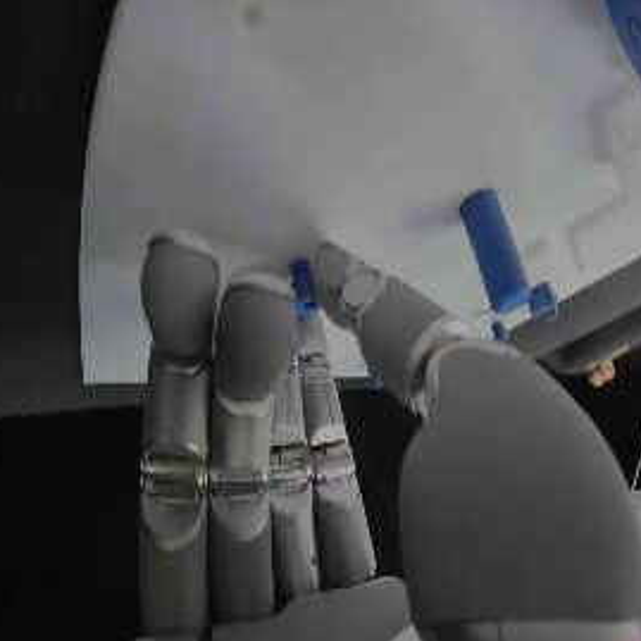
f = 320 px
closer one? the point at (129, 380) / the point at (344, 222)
the point at (344, 222)
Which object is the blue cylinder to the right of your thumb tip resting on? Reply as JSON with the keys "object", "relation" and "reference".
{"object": "blue cylinder", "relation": "on", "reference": "white surface"}
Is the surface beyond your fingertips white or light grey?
Yes, it is.
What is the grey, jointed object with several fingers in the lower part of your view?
A robotic hand
